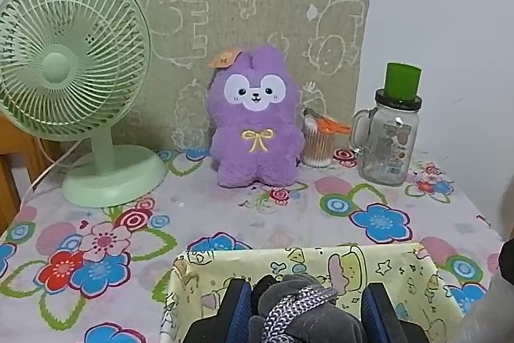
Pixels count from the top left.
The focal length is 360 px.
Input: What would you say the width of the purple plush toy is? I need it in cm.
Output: 12.0 cm
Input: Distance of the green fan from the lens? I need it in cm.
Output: 29.5 cm
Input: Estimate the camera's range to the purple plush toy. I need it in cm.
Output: 49.7 cm
